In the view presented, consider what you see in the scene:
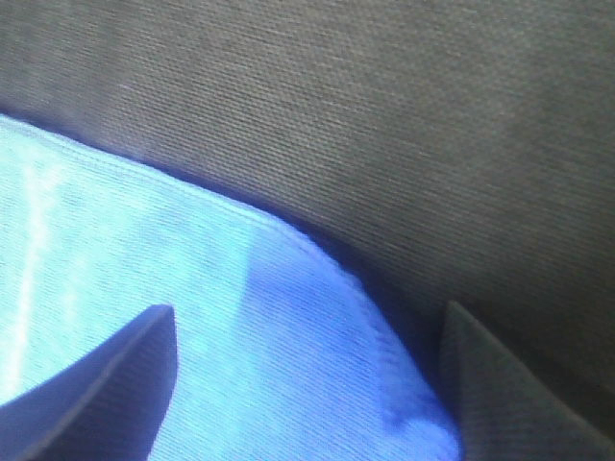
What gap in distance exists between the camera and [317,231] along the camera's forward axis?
0.125 meters

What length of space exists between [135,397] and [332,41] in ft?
0.295

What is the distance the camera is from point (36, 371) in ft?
0.550

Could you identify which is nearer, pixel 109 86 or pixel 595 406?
pixel 595 406

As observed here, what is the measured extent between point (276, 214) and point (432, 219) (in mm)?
41

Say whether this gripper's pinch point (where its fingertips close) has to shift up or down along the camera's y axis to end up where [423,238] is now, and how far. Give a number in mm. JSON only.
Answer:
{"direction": "up", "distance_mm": 25}

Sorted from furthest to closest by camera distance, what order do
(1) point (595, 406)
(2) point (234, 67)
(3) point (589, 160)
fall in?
(2) point (234, 67) > (3) point (589, 160) > (1) point (595, 406)

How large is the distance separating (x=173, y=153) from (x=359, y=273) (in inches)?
2.49

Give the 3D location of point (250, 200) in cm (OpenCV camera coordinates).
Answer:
(-1.6, -0.4, 13.1)

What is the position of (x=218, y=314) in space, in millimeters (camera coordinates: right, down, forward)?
(-26, 29, 140)

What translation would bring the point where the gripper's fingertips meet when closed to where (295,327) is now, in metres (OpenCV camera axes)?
(-0.003, 0.000, 0.010)

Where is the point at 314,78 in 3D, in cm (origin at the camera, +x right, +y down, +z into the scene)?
(0.2, -3.4, 12.0)

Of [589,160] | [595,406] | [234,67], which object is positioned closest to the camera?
[595,406]

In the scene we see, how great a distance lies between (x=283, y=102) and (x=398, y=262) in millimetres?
50

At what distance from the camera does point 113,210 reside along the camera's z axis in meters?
0.149

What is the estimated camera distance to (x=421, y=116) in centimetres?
11.2

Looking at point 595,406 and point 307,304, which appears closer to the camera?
point 595,406

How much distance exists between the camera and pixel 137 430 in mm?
95

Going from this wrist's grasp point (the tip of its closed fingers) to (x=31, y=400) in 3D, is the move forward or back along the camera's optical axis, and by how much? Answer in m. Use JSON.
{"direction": "back", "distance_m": 0.045}

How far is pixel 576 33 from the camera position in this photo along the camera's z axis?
0.325ft

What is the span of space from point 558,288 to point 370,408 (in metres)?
0.055

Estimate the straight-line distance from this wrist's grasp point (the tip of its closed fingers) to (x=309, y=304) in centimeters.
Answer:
1.1

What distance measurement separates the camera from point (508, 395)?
8.7 cm

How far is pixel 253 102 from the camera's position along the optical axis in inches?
5.01

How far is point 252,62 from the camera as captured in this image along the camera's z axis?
126mm

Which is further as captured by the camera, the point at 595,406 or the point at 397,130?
the point at 397,130

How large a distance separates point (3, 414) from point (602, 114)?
0.119m
